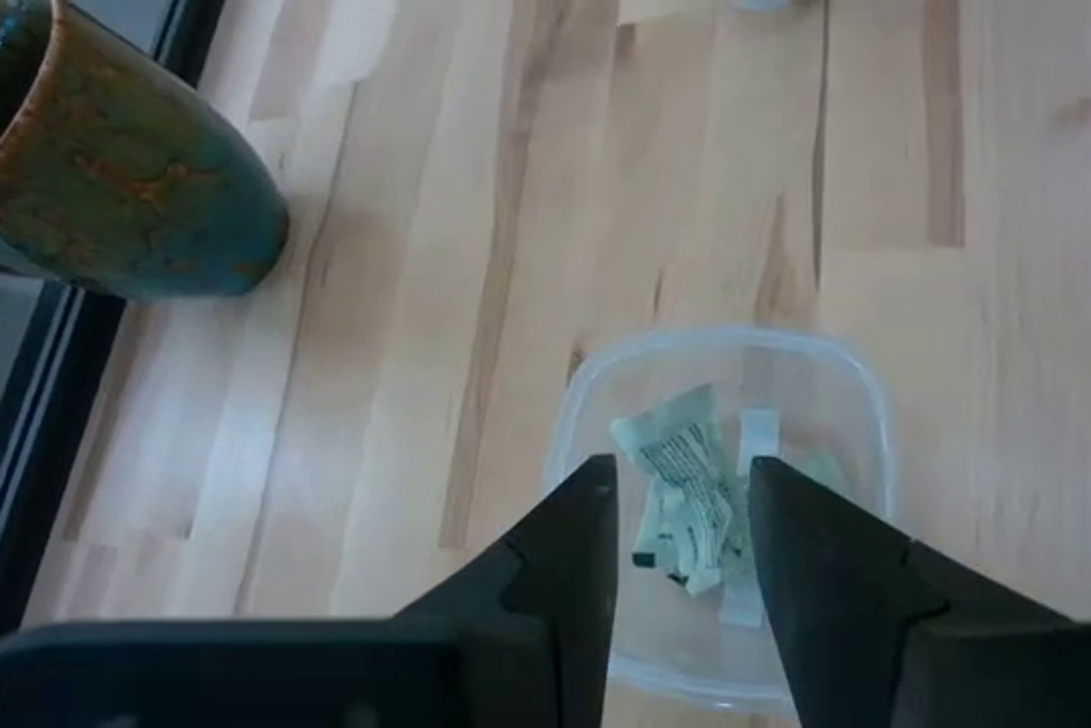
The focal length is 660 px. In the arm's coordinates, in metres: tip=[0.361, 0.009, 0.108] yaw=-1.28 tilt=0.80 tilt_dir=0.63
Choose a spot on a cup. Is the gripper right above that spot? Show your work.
Cup: pixel (128, 201)
Going straight down, the gripper lands at: (769, 553)
Offset right in the picture ≈ -0.209 m
Offset up in the picture ≈ 0.122 m
Picture right, in the arm's axes = (cos(yaw), sin(yaw)) = (cos(-1.28), sin(-1.28)) = (0.287, -0.958)
Picture up, in the arm's axes = (-sin(yaw), cos(yaw)) = (0.958, 0.287)
Move = offset right × picture right + offset up × picture up = -0.209 × (0.287, -0.958) + 0.122 × (0.958, 0.287) = (0.057, 0.235) m
Goal = tip + move = (0.361, 0.009) + (0.057, 0.235) = (0.418, 0.244) m
Distance to move = √(0.057² + 0.235²) = 0.242 m
Lined up (within 0.02 m)? 0.242 ≥ 0.02, so no
